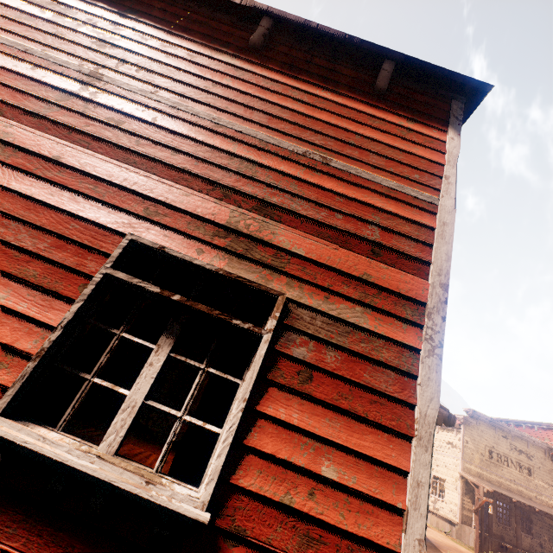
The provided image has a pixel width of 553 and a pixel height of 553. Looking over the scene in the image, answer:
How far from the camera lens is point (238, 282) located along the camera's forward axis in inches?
89.4

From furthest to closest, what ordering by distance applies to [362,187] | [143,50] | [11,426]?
[143,50] → [362,187] → [11,426]

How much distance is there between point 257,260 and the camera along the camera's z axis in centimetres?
238

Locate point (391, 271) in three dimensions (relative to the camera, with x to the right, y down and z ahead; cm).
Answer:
(104, -4, 250)

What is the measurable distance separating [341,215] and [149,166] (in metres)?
1.93

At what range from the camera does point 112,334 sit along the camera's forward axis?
2033 mm

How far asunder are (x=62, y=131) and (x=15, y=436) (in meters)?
2.67

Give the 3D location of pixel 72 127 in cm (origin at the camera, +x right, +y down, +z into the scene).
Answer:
(-203, -148, 274)

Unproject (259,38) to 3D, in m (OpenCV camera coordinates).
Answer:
(-0.22, -3.17, 3.69)

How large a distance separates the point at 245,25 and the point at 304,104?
1735mm

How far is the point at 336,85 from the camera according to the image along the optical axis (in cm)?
364

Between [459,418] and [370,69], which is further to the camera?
[459,418]

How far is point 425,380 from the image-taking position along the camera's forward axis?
6.92 feet

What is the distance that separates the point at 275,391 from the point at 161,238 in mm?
1553

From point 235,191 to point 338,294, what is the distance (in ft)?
4.54

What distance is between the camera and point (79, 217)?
234 centimetres

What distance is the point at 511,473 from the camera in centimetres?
2203

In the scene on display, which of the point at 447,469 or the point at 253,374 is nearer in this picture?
the point at 253,374

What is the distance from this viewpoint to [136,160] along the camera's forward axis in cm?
269

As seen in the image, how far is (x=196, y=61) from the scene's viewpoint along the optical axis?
136 inches

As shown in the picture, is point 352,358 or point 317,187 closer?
point 352,358

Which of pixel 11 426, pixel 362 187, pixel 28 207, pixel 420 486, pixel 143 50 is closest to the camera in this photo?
pixel 11 426

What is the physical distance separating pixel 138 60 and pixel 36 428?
3.90 m
